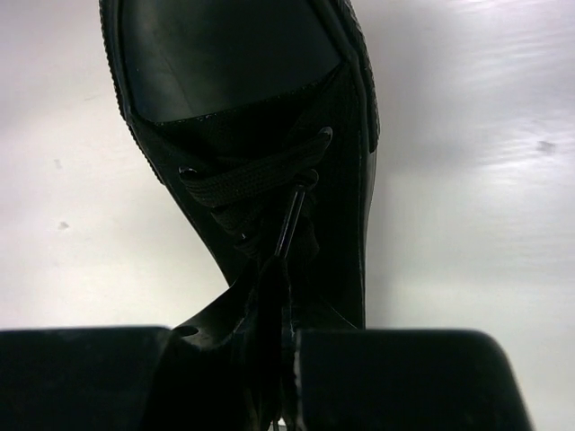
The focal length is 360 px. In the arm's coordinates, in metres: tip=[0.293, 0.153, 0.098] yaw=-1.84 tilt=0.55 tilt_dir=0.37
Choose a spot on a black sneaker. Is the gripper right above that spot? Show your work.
Black sneaker: pixel (246, 96)
Spot straight below the gripper: (321, 201)
Gap right in the picture: about 0.003 m
Gap up in the picture: about 0.070 m
Picture right, in the arm's axes = (cos(yaw), sin(yaw)) = (cos(-1.84), sin(-1.84)) = (-0.266, -0.964)
Picture up, in the arm's axes = (-sin(yaw), cos(yaw)) = (0.964, -0.266)
Move = gap right * picture right + gap up * picture up = 0.003 * (-0.266, -0.964) + 0.070 * (0.964, -0.266) = (0.067, -0.022) m
Goal = tip + move = (0.293, 0.153) + (0.067, -0.022) = (0.360, 0.131) m
Distance to move = sqrt(0.067^2 + (-0.022)^2) = 0.071 m
Lined up (within 0.02 m)? 0.071 >= 0.02, so no
